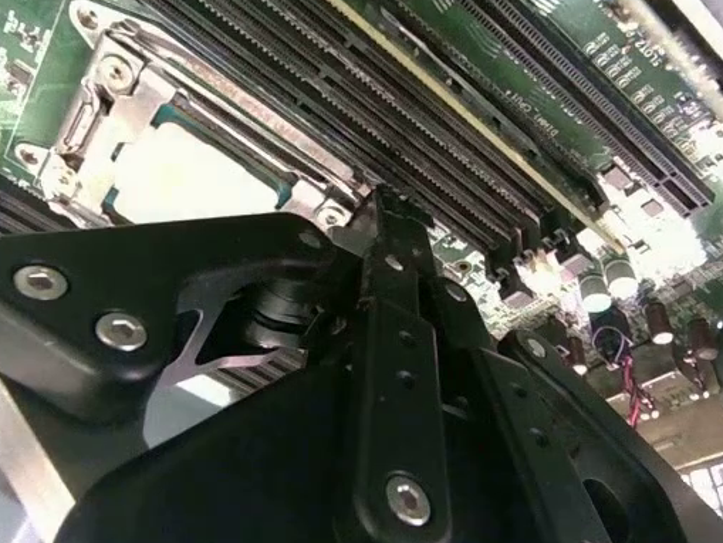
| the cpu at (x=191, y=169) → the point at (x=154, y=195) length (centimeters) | 1.7 |
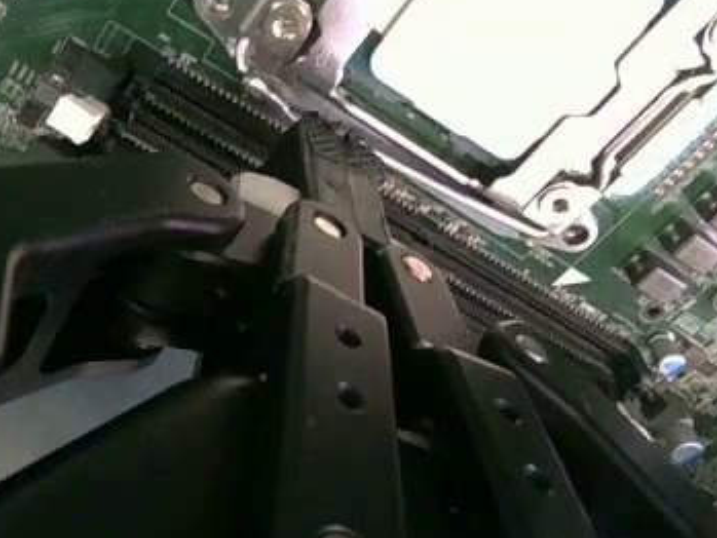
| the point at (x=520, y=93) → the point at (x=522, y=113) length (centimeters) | 0.5 |
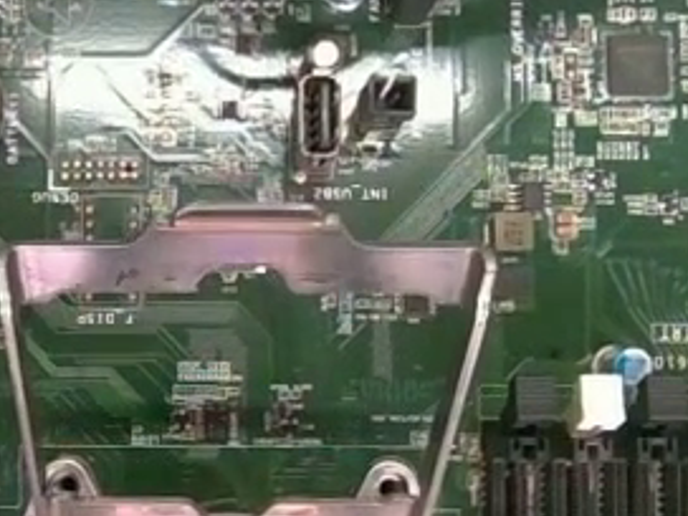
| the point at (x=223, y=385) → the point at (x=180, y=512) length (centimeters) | 2.3 |
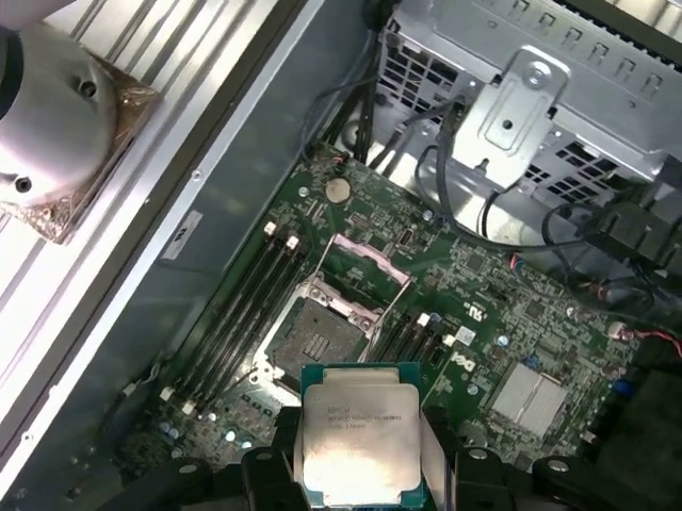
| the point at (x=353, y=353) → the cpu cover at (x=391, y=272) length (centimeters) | 7.1 |
